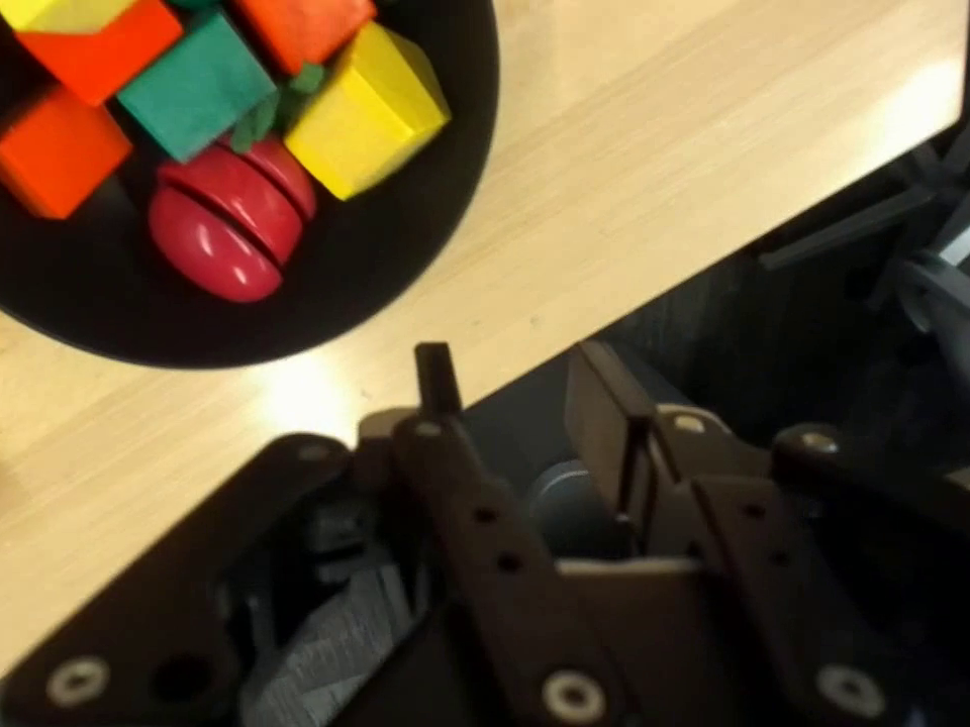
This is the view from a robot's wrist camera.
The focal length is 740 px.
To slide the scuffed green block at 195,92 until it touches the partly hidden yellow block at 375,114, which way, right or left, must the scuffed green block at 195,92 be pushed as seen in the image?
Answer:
Right.
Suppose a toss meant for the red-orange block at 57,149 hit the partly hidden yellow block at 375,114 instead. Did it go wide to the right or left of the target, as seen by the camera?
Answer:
Right.
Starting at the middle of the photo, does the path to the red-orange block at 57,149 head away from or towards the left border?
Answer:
Towards.
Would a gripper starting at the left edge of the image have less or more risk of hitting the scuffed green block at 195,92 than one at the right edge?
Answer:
More.
